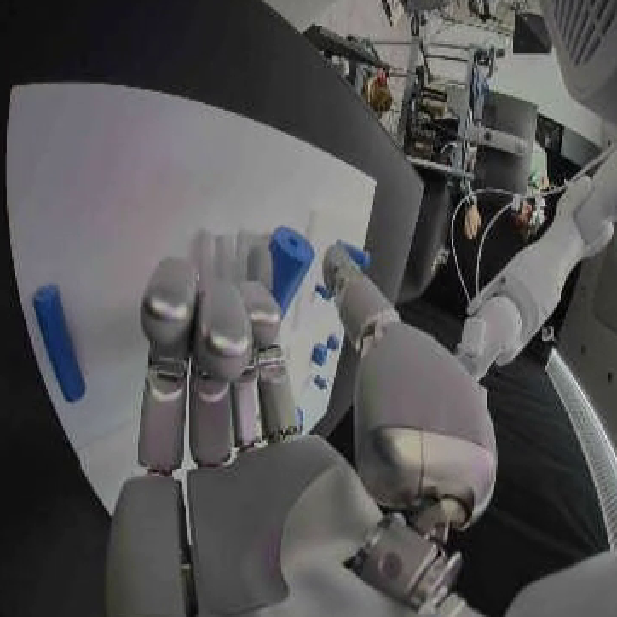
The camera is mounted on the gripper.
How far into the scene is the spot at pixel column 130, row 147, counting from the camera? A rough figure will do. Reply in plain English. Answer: The distance from the camera to the spot at pixel column 130, row 147 comes out to 8 cm.
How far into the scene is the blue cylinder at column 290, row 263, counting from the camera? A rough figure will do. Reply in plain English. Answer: The distance from the camera to the blue cylinder at column 290, row 263 comes out to 16 cm.
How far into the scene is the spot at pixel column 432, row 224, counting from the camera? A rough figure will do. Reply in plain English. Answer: The distance from the camera to the spot at pixel column 432, row 224 comes out to 126 cm.
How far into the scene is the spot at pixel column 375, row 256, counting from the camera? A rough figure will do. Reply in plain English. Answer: The distance from the camera to the spot at pixel column 375, row 256 comes out to 42 cm.
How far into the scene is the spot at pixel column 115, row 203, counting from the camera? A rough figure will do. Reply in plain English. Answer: The distance from the camera to the spot at pixel column 115, row 203 comes out to 9 cm.
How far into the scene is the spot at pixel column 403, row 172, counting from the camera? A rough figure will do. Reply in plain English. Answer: The distance from the camera to the spot at pixel column 403, row 172 comes out to 42 cm.
